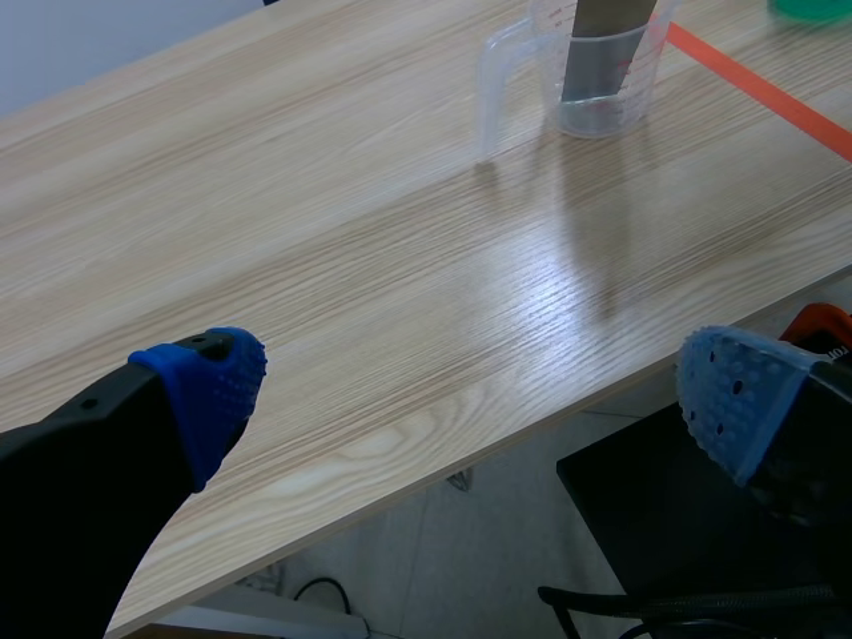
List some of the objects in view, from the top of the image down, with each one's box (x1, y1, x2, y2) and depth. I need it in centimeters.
1. clear plastic measuring cup: [478, 0, 679, 158]; 31.8 cm
2. orange tape strip: [668, 24, 852, 162]; 37.3 cm

